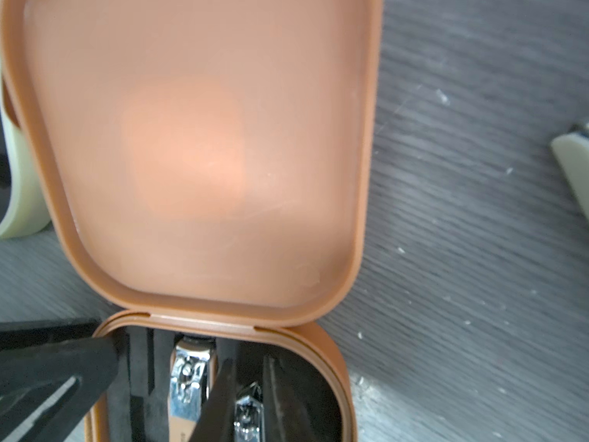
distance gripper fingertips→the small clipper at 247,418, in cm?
1.6 cm.
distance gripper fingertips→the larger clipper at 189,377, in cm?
2.7 cm.
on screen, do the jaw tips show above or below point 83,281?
Below.
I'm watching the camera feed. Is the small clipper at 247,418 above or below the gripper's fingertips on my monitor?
Below.
